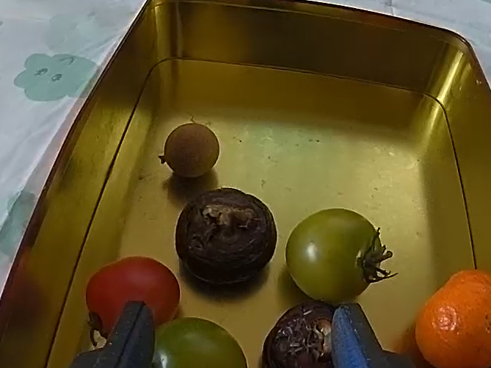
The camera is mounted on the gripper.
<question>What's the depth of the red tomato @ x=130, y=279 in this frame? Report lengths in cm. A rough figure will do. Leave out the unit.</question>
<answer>15</answer>
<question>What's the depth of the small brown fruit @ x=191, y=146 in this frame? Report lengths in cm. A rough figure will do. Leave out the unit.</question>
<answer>20</answer>
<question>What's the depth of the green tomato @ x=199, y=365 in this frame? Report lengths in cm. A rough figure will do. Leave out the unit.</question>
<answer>13</answer>
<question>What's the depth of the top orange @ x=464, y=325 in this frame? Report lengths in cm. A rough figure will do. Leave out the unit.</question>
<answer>14</answer>
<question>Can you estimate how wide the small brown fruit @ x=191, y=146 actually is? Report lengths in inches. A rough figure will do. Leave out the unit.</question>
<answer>1</answer>
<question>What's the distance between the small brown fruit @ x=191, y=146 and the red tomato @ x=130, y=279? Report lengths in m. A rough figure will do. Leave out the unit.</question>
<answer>0.07</answer>
